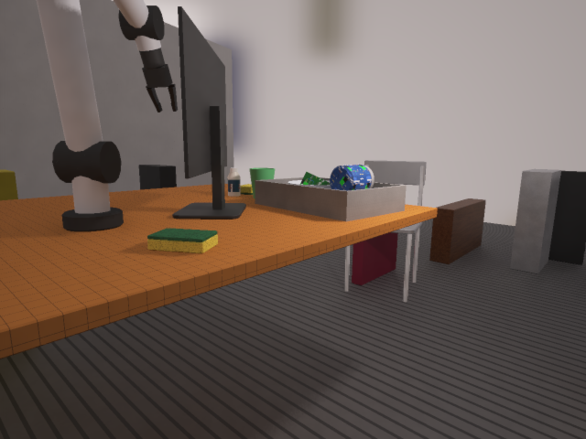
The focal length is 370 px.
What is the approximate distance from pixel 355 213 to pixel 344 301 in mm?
1481

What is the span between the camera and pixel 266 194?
1144 millimetres

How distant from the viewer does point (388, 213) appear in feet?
3.401

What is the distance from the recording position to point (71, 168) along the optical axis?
30.24 inches

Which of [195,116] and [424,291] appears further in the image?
[424,291]

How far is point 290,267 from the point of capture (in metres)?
2.958

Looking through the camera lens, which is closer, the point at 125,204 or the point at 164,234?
the point at 164,234

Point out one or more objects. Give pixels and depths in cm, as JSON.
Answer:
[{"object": "sponge", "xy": [182, 240], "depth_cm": 63.0}, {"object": "monitor", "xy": [203, 121], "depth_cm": 89.5}, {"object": "bottle", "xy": [233, 183], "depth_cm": 136.3}, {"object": "jar", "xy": [352, 177], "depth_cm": 99.9}]

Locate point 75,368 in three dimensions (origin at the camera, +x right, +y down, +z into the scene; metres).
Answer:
(-0.925, 0.633, 1.590)

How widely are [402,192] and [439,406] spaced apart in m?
0.858

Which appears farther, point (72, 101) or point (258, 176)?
point (258, 176)

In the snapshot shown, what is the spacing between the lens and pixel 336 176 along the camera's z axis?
1035mm

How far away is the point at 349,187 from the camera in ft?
3.300

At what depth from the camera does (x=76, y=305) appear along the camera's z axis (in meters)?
0.422

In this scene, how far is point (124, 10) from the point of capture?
39.44 inches

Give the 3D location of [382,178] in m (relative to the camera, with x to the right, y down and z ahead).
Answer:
(0.631, -0.288, 2.640)

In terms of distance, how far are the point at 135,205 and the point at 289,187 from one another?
0.480 m

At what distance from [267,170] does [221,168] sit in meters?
0.305
